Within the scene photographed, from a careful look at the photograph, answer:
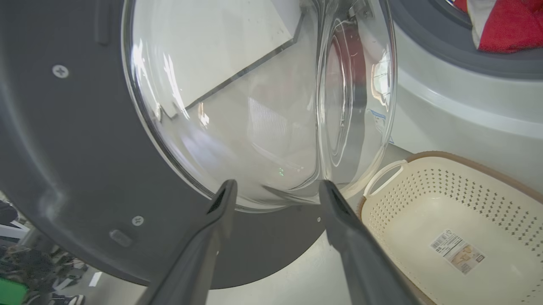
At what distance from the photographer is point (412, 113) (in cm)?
43.7

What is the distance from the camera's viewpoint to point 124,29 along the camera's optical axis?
0.382 ft

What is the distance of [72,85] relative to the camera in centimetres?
10.7

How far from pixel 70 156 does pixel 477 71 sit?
0.464m

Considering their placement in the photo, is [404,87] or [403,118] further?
[403,118]

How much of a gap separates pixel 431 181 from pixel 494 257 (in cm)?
18.6

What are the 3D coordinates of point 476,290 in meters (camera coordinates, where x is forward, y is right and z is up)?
(0.374, 0.399, -0.235)

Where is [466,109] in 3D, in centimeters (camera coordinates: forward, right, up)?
(33.4, 33.0, 10.1)

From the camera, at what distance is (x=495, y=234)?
0.399 meters

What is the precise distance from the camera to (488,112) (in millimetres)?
309

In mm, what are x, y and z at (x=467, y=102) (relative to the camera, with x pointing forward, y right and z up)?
(329, 327, 111)

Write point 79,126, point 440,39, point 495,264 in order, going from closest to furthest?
point 79,126 → point 440,39 → point 495,264

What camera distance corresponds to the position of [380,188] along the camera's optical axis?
1.504 ft

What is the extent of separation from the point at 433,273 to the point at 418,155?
255 millimetres

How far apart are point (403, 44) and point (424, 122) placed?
171 mm

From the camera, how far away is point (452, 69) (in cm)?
31.0

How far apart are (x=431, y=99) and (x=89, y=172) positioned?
0.491 m

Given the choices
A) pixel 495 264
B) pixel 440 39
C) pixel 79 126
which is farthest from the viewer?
pixel 495 264

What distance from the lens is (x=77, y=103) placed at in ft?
0.363

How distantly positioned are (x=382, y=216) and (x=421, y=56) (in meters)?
0.343

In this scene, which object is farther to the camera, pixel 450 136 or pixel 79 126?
pixel 450 136

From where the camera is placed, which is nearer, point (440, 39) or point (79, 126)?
point (79, 126)

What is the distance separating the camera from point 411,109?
0.428 m
